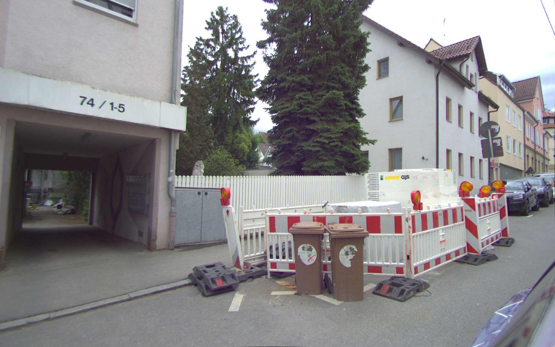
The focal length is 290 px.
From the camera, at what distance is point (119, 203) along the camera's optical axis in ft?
30.1

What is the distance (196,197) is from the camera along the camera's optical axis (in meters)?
6.66

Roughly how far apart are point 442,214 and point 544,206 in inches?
588

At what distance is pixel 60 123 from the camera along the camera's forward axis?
4998mm

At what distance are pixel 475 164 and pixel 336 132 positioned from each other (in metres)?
14.2

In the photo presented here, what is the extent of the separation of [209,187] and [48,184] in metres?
35.1

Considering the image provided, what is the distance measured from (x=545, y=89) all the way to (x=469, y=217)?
47563 millimetres

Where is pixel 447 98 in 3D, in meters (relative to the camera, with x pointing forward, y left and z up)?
(16.14, -9.80, 3.87)

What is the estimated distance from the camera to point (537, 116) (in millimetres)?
33281

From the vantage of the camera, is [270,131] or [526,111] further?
[526,111]

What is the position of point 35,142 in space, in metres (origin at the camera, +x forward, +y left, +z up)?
(8.37, 6.96, 0.79)

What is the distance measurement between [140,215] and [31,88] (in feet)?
12.1

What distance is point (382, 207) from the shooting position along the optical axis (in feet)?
16.5

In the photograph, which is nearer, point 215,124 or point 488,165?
point 488,165

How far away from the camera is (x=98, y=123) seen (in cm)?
538

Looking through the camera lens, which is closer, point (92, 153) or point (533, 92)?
point (92, 153)

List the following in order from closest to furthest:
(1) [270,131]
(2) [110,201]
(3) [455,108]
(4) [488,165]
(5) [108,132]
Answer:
(5) [108,132], (2) [110,201], (1) [270,131], (3) [455,108], (4) [488,165]

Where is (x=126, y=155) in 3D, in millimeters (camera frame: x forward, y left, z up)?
(8827, 4540, 440)

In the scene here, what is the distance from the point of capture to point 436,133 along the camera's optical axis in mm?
14993

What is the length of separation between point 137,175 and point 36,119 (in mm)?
2633

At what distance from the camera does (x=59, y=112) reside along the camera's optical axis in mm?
5014

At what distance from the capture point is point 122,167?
9.13 metres

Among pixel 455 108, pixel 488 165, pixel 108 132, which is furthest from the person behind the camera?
pixel 488 165
